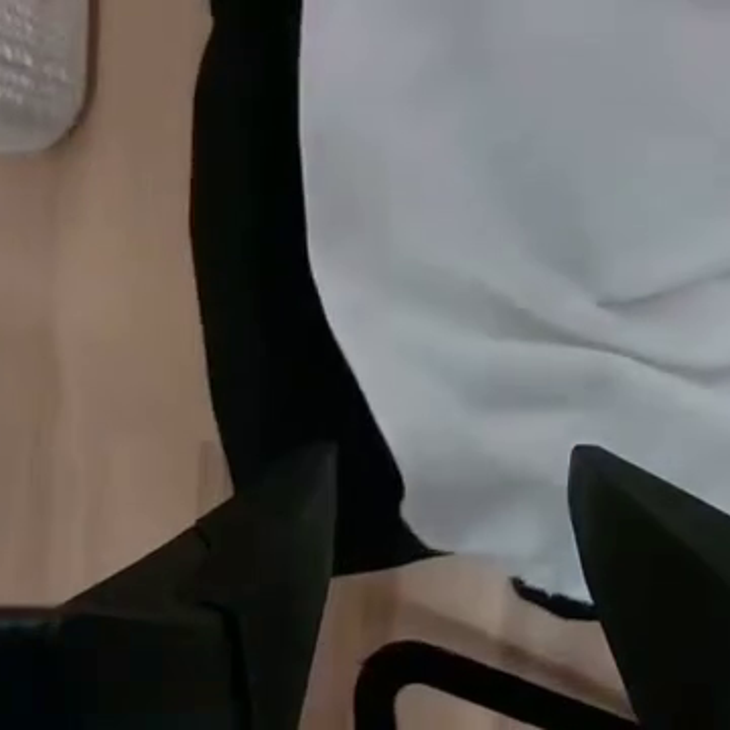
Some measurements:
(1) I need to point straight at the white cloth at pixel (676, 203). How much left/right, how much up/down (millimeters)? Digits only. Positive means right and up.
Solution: [47, 42]
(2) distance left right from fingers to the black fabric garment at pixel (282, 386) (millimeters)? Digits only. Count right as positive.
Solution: -37
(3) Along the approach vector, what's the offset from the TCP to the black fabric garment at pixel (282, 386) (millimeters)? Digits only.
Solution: 50
